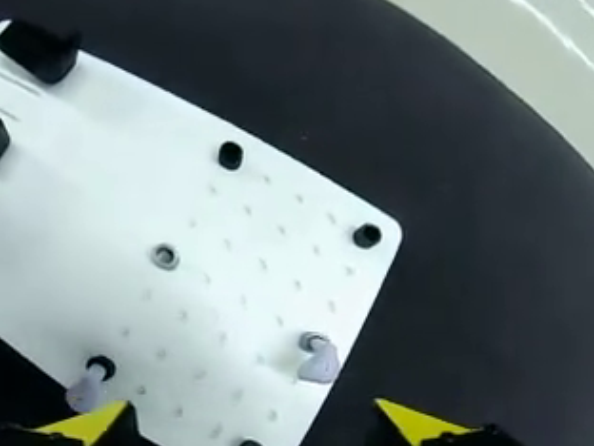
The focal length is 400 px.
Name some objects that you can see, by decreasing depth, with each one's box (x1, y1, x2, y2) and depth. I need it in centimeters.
- pale purple plastic piece: [297, 334, 341, 385], 15.8 cm
- pale purple plastic piece: [67, 364, 107, 414], 14.5 cm

